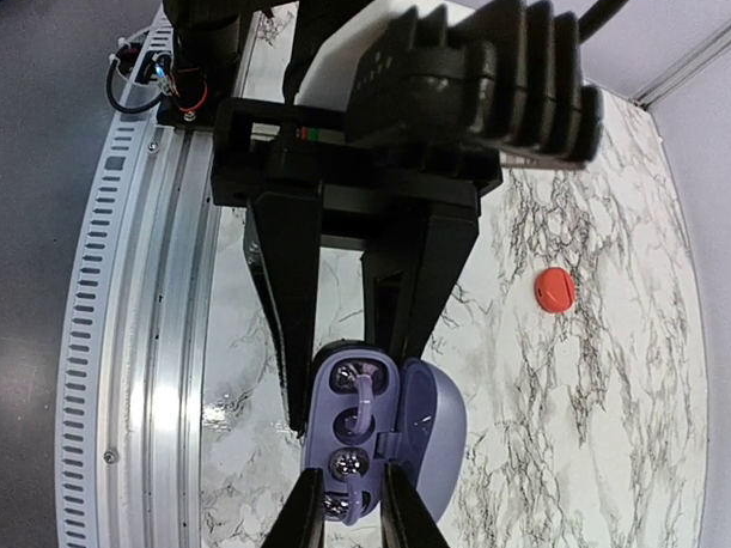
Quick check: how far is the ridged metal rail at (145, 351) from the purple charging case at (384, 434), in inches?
about 9.8 inches
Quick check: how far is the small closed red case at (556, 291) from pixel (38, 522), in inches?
about 21.2 inches
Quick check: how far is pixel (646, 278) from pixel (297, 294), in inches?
about 21.8 inches
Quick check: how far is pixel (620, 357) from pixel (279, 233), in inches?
about 18.9 inches
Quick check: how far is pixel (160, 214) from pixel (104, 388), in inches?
about 6.1 inches
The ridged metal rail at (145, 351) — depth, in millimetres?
about 293 millimetres
